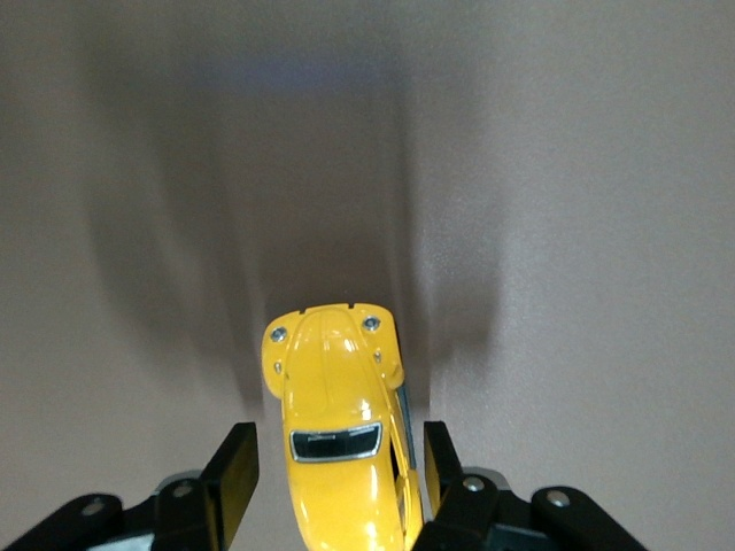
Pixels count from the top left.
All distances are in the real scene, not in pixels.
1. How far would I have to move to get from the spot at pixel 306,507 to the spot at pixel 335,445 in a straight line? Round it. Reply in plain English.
About 2 centimetres, straight-line.
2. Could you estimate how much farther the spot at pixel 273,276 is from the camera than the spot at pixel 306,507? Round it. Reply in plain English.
Looks like 3 centimetres.
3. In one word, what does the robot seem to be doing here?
Grasping
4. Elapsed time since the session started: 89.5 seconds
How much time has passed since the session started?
89.5 seconds have passed since the session started.
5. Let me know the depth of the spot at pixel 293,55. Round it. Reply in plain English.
The camera is 14 centimetres from the spot at pixel 293,55.
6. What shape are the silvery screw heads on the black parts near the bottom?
The screw heads are round.
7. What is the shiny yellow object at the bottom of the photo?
It is a yellow toy car with a rounded, Beetle-like body.
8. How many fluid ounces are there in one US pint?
There are 16 US fluid ounces in one US pint.
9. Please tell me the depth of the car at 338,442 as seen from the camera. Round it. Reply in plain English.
Depth: 12 centimetres.
